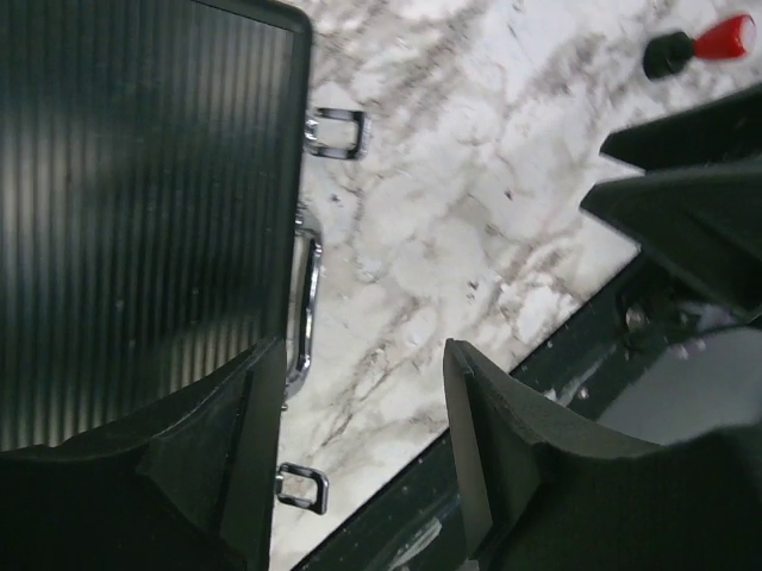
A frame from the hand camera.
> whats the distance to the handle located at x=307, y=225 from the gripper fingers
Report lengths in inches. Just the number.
6.5
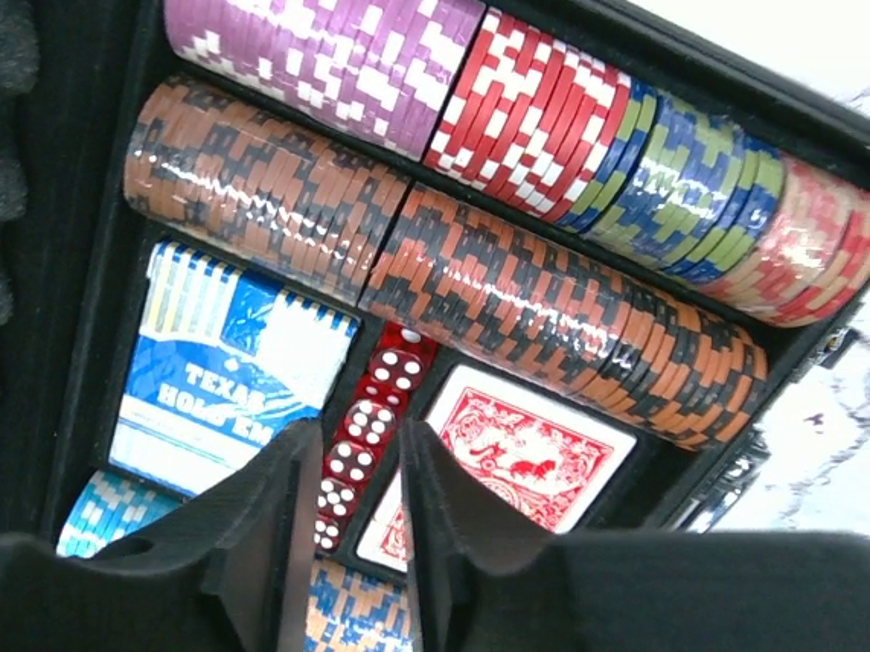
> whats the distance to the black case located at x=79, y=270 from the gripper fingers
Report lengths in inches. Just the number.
3.8
